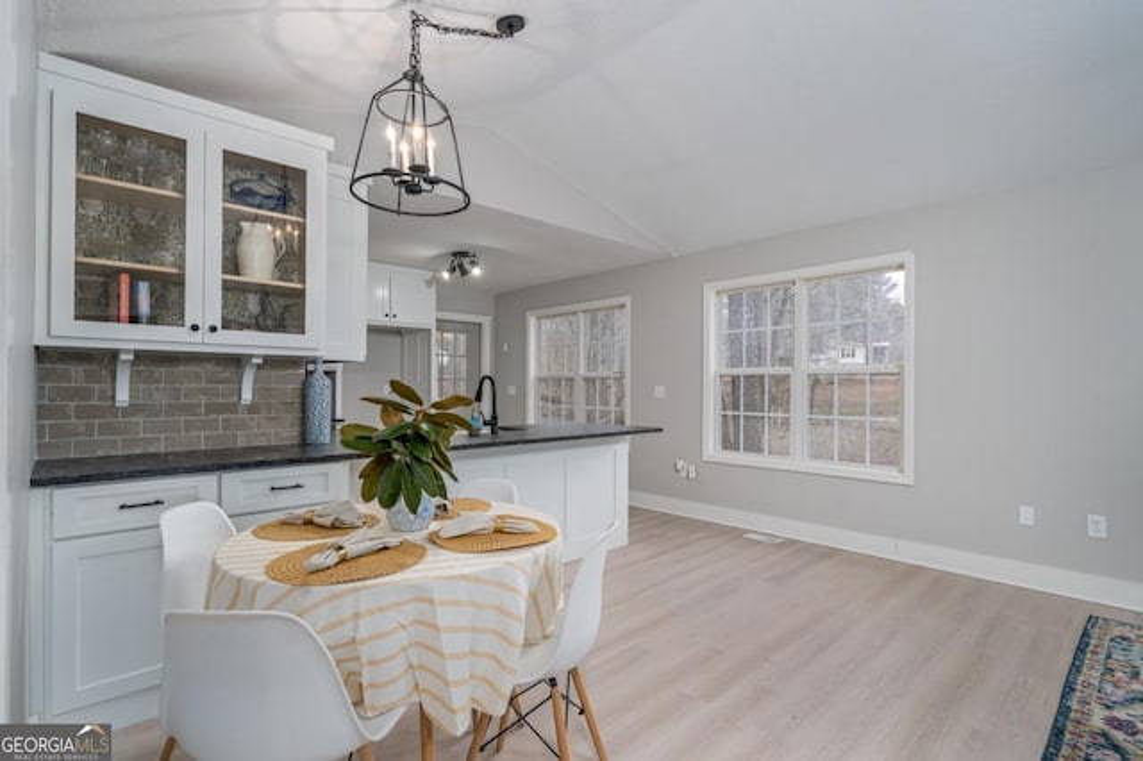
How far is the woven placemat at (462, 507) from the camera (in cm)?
207.6
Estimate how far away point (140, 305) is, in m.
2.30
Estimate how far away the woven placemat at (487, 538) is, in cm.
164.5
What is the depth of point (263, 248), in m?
2.60
